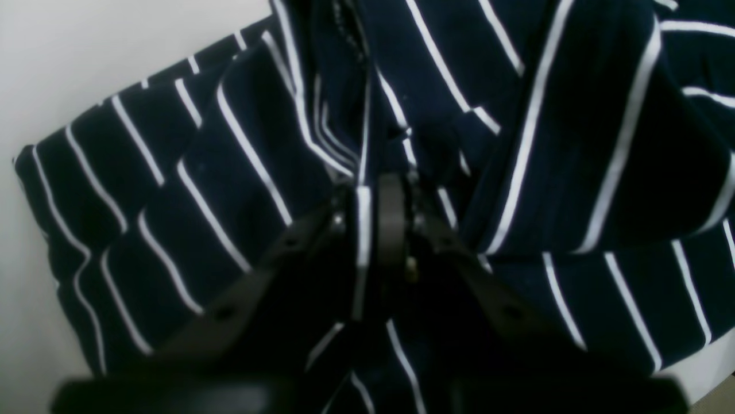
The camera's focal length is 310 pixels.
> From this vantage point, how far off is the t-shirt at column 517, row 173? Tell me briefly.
The depth of the t-shirt at column 517, row 173 is 0.132m.
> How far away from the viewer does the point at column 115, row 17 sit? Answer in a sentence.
From the lens, the point at column 115, row 17 is about 0.153m away.
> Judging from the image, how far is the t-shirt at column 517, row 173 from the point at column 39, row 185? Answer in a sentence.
The point at column 39, row 185 lies at a distance from the t-shirt at column 517, row 173 of about 0.241m.
